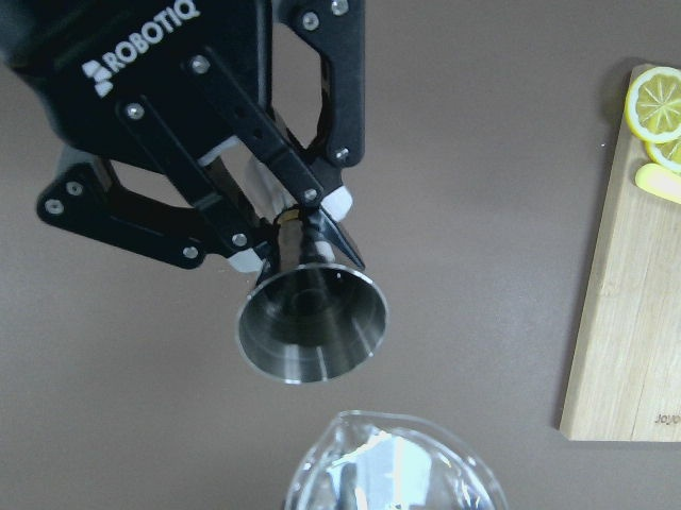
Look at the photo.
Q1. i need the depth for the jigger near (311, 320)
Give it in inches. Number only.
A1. 7.0

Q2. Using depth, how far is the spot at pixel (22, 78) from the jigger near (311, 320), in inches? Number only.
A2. 4.7

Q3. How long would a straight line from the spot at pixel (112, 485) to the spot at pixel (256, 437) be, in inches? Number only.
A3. 4.9

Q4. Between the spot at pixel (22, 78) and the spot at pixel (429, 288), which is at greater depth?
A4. spot at pixel (429, 288)

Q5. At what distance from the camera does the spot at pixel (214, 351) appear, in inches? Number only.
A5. 15.7

